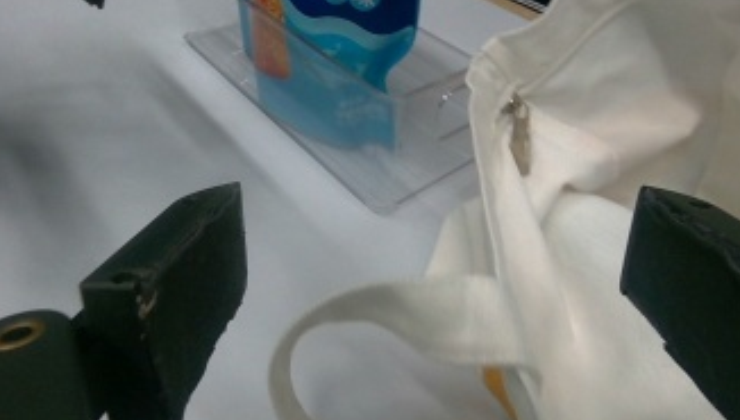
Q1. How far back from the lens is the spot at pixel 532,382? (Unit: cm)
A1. Seen from the camera, the spot at pixel 532,382 lies at a depth of 12.3 centimetres.

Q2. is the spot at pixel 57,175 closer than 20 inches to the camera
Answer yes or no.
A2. Yes

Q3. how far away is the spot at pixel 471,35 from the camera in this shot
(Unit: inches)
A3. The spot at pixel 471,35 has a depth from the camera of 17.6 inches.

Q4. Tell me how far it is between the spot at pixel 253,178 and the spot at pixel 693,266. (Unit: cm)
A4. The distance from the spot at pixel 253,178 to the spot at pixel 693,266 is 25.3 centimetres.

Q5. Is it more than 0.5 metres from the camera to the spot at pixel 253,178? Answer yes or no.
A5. No

